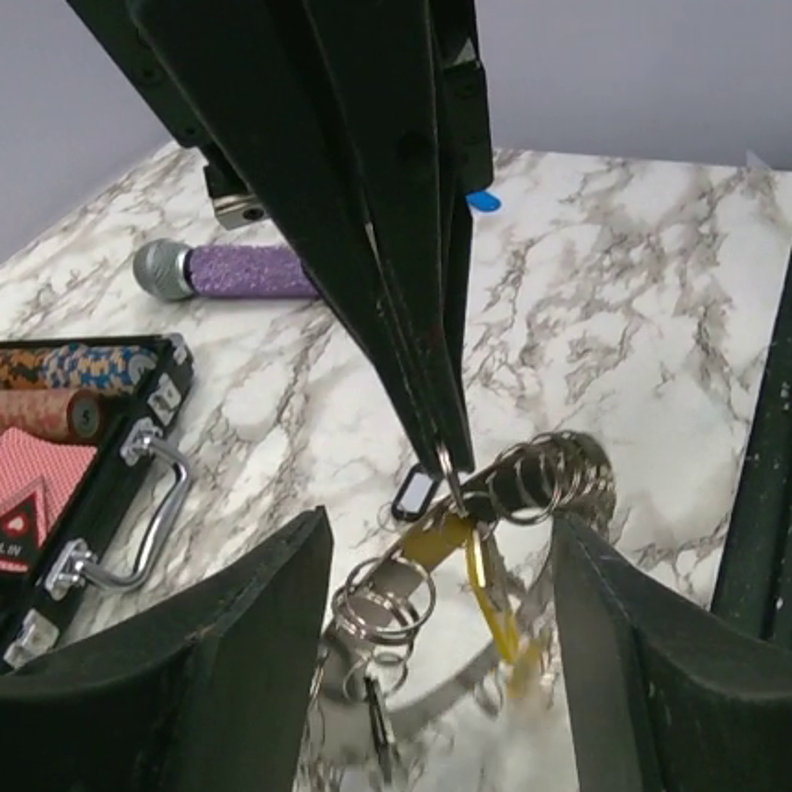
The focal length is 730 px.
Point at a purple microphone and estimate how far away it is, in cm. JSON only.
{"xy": [172, 270], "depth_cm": 58.9}
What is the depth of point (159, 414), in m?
0.48
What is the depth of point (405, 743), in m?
0.34
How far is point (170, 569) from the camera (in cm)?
42.7
